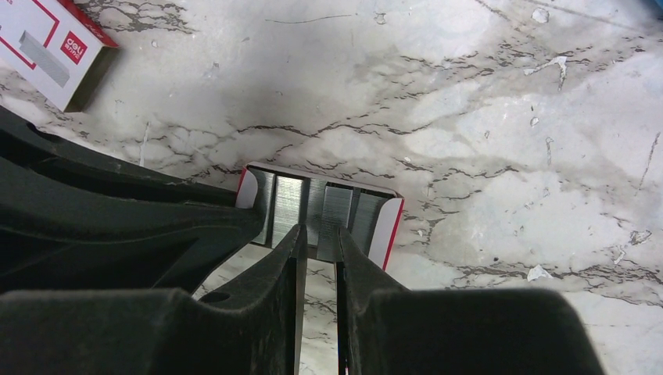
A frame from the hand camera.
What's the camera's distance to the outer box at x=56, y=47 (centimetres)? 14.5 cm
State whether the outer box at x=56, y=47 appears left or right of the gripper. left
